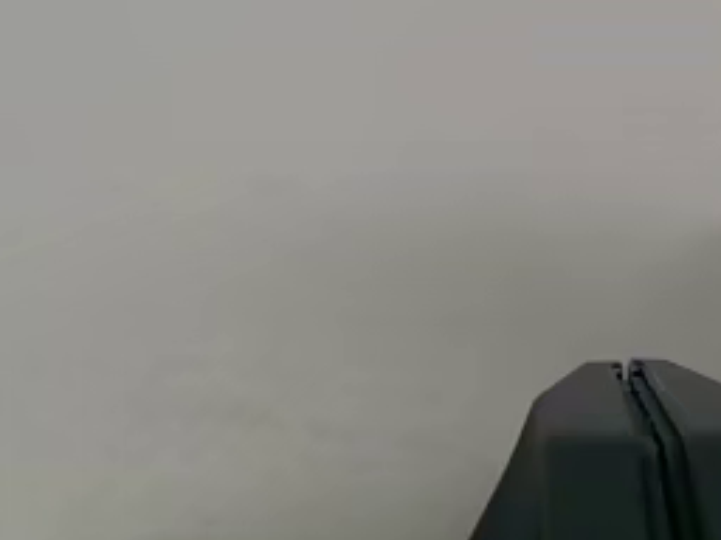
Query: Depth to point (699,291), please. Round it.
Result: 19 centimetres.
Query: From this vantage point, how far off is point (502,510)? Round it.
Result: 7 centimetres.
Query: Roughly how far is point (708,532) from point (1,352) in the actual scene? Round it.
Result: 13 centimetres.
